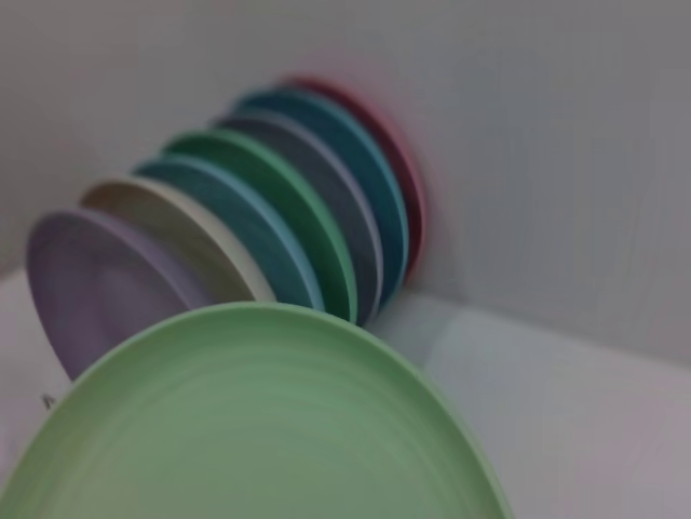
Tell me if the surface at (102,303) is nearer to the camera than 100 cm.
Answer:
yes
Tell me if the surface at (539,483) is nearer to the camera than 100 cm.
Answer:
yes
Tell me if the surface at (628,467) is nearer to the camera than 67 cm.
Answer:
yes
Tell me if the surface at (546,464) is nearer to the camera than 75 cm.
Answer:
yes
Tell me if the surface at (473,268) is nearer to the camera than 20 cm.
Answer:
no
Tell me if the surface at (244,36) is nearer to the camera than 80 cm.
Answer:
yes
